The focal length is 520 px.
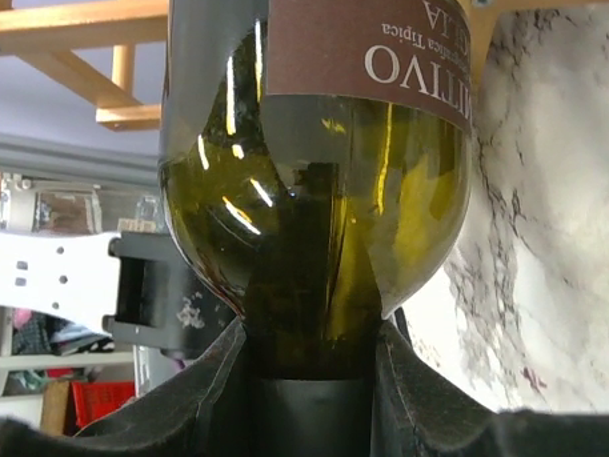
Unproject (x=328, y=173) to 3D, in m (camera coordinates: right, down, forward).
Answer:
(0.005, -0.010, 0.099)

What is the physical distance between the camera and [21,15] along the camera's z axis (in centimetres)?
22.5

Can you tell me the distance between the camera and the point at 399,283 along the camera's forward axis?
0.360 ft

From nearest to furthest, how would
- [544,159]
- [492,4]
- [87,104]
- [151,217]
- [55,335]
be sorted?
[492,4]
[544,159]
[87,104]
[151,217]
[55,335]

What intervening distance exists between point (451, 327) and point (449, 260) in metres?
0.04

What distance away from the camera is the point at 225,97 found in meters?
0.10

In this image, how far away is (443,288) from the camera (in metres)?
0.30

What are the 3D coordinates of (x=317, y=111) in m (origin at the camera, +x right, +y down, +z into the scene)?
(0.003, -0.022, 0.099)

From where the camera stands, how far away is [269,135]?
0.324 feet

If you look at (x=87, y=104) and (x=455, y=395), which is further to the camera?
(x=87, y=104)

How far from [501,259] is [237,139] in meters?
0.21

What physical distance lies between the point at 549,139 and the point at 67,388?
6.637 feet

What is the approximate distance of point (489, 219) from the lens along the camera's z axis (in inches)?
10.97

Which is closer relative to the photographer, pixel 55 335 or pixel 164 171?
pixel 164 171

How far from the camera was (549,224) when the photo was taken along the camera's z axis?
0.25 metres

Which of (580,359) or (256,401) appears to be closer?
(256,401)

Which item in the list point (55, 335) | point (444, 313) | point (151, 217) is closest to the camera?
point (444, 313)

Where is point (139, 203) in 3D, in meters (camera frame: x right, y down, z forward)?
(-0.227, -0.034, 0.742)

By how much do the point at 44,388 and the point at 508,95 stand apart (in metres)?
2.12

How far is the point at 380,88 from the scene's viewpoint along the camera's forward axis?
0.330ft

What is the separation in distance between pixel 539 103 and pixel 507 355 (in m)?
0.13

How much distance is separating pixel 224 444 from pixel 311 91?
6.3cm

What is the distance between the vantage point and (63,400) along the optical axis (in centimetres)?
188.8
